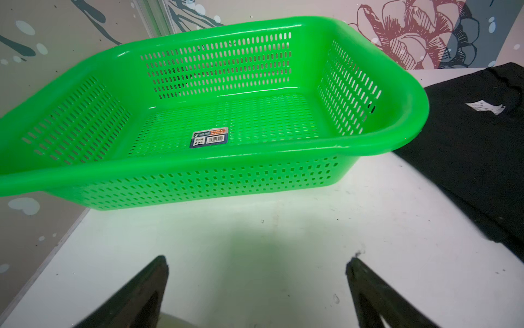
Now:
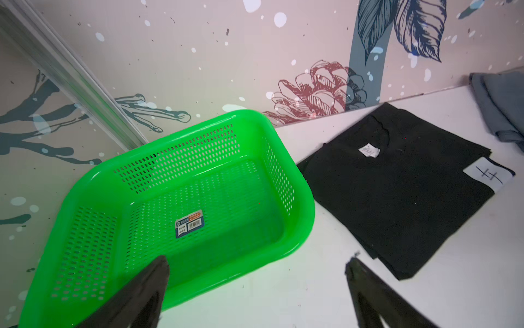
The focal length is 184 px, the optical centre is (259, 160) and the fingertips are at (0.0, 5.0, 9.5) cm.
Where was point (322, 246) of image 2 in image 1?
[397, 205]
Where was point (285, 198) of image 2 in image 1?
[350, 123]
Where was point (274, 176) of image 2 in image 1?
[337, 100]
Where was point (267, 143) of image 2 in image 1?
[336, 51]
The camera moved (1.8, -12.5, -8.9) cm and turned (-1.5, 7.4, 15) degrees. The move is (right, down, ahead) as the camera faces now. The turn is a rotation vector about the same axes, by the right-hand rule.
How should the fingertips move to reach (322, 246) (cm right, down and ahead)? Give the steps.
Same point in image 1: (397, 205)
Lens distortion: small
Corrected for the turn = (397, 205) rotated by (1.5, -7.4, -15) degrees = (368, 165)
Disparity in y = 165 - 246 = -81 px
Pixels from centre = 165 - 160 = 5 px
Depth = (focal length * move down - pixels from centre * move ahead) / disparity = (184 * (-12.5) - 5 * (-8.9)) / (-81) = (-2300 - (-44.5)) / (-81) = -2255.5 / (-81) = 27.8 cm
Right of the camera ~ 9.6 cm
Down from the camera ~ 12.2 cm
Offset = (right, down, depth) - fingertips = (9.6, 12.2, 27.8) - (0.0, 5.0, 9.5) = (9.6, 7.2, 18.3) cm
Would closing now pinch that exact spot? no
